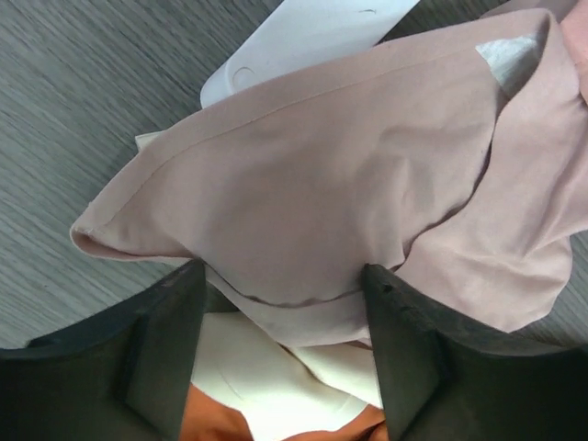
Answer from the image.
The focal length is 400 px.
Query: What distance is the spot at column 136, row 230 from the camera at? (Unit: m)
Result: approximately 0.127 m
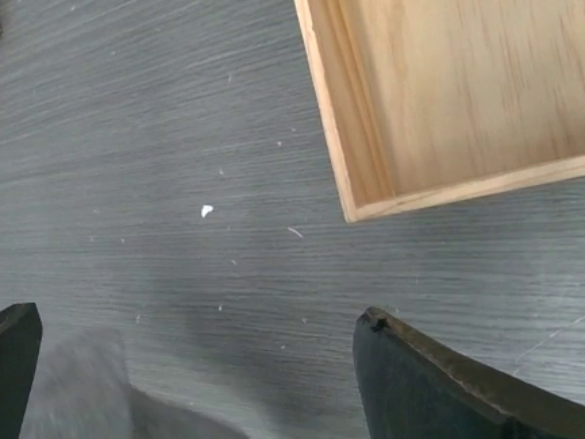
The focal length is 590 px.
Query: What distance is the spot at column 192, row 351 from the camera at? (Unit: m)
Result: approximately 0.388 m
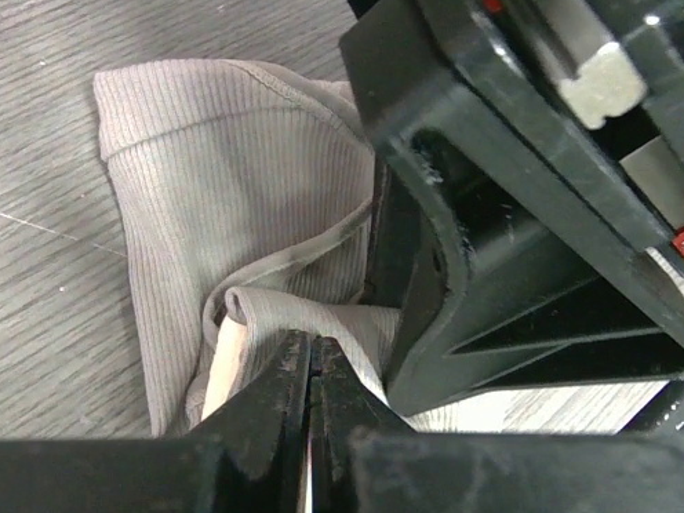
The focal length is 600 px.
Query: What distance is the spot at column 90, row 328 from the camera at? (Unit: m)
Result: approximately 0.158 m
